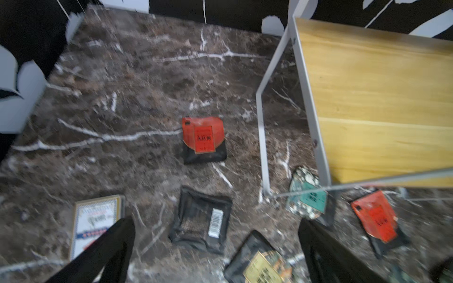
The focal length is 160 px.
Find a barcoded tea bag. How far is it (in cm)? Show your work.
Pixel: (203, 220)
Opposite edges: (173, 213), (228, 227)
Span in the image = sqrt((228 - 173)**2 + (227 - 213)**2) = 57 px
True span ~ 8.9 cm
Depth = focal length * true span / span in the image = 160 * 8.9 / 57 = 25.0 cm
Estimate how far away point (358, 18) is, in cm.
41.6
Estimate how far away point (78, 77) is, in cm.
31.7
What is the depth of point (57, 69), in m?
0.32
